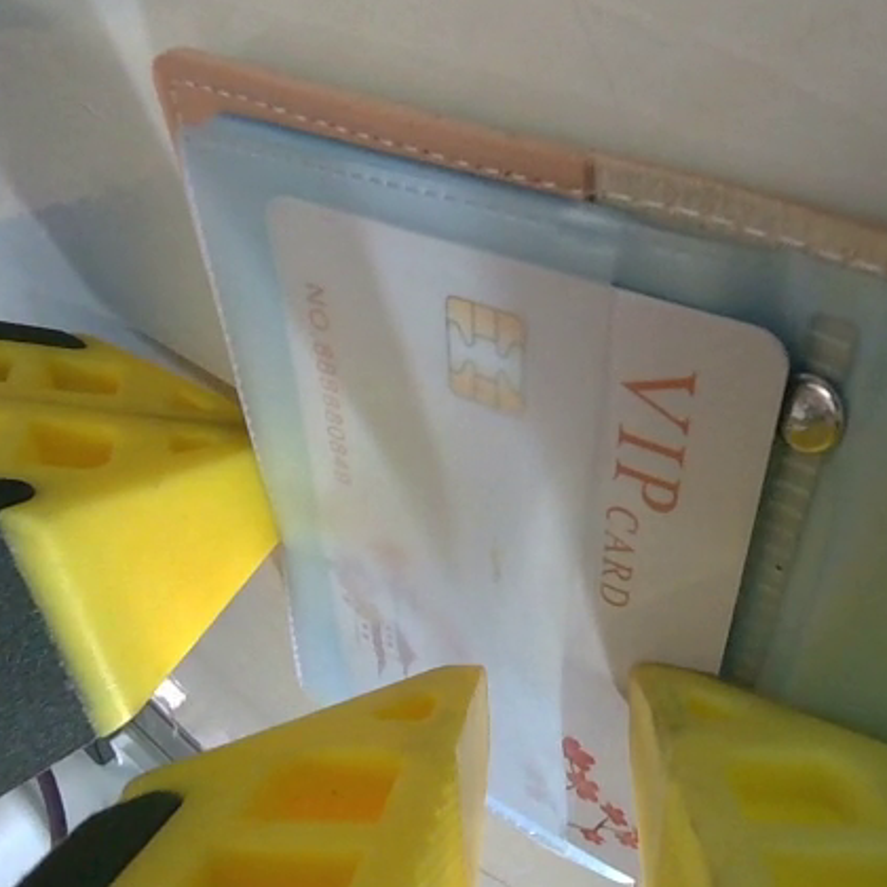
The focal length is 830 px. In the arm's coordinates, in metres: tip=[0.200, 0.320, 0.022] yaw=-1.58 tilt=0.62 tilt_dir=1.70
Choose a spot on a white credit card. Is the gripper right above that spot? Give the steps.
White credit card: at (514, 495)
Where the gripper would land: (582, 684)
Offset right in the picture ~ -0.009 m
Offset up in the picture ~ 0.024 m
Picture right, in the arm's axes = (cos(yaw), sin(yaw)) = (cos(-1.58), sin(-1.58)) = (-0.009, -1.000)
Picture up, in the arm's axes = (-sin(yaw), cos(yaw)) = (1.000, -0.009)
Move = offset right * picture right + offset up * picture up = -0.009 * (-0.009, -1.000) + 0.024 * (1.000, -0.009) = (0.024, 0.009) m
Goal = tip + move = (0.200, 0.320) + (0.024, 0.009) = (0.224, 0.329) m
Length of the move = sqrt(0.024**2 + 0.009**2) = 0.026 m
Lined up (within 0.02 m)? 0.026 >= 0.02, so no
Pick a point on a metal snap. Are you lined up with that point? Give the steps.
Metal snap: at (809, 410)
Where the gripper would land: (582, 684)
Offset right in the picture ~ 0.020 m
Offset up in the picture ~ 0.043 m
Picture right, in the arm's axes = (cos(yaw), sin(yaw)) = (cos(-1.58), sin(-1.58)) = (-0.009, -1.000)
Picture up, in the arm's axes = (-sin(yaw), cos(yaw)) = (1.000, -0.009)
Move = offset right * picture right + offset up * picture up = 0.020 * (-0.009, -1.000) + 0.043 * (1.000, -0.009) = (0.043, -0.020) m
Goal = tip + move = (0.200, 0.320) + (0.043, -0.020) = (0.243, 0.300) m
Length of the move = sqrt(0.043**2 + (-0.020)**2) = 0.047 m
Lined up (within 0.02 m)? 0.047 >= 0.02, so no
